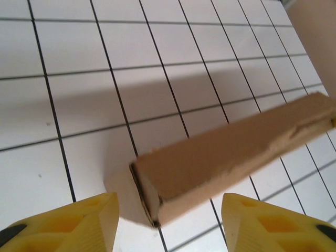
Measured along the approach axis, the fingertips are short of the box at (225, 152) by 7 cm.
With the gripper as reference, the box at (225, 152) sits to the right.
